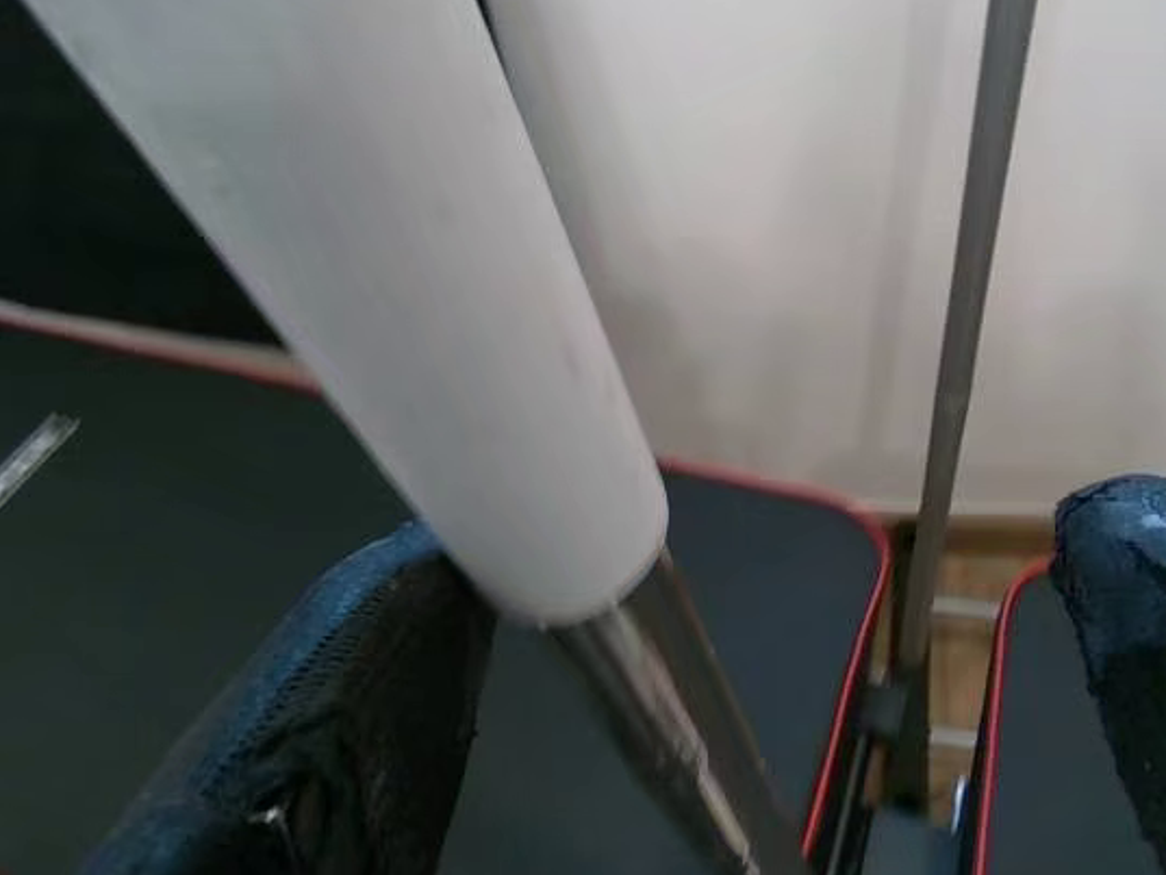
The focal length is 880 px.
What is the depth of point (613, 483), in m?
0.081
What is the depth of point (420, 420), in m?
0.069
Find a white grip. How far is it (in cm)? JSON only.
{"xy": [287, 46], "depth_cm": 5.4}
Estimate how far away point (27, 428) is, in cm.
51.1
